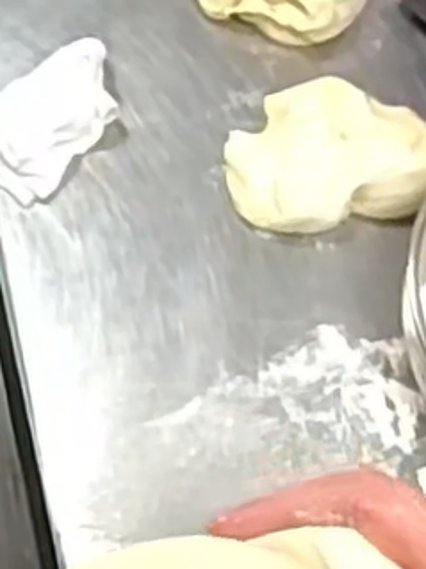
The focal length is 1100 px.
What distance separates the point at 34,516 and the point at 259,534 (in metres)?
0.362

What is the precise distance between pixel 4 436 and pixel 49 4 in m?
0.330

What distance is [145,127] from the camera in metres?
0.782

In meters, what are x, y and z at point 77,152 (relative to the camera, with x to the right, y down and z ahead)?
(-0.095, -0.092, 0.764)

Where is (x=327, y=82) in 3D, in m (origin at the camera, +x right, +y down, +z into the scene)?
(0.079, -0.140, 0.772)

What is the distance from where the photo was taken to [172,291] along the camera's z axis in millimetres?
741

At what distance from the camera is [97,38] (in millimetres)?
782

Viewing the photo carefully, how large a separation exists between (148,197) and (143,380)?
5.18 inches

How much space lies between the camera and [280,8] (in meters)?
0.788

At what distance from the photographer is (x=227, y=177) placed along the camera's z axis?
765mm

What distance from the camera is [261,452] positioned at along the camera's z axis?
707mm

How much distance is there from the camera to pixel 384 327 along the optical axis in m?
0.740

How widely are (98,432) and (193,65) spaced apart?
0.280 meters

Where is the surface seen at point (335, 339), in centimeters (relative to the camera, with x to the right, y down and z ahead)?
(8.0, 3.6, 73.6)

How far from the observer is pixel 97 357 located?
71.7 centimetres

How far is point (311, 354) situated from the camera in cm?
73.4

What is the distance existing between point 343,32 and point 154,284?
0.794 feet

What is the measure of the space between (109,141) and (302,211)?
0.483ft
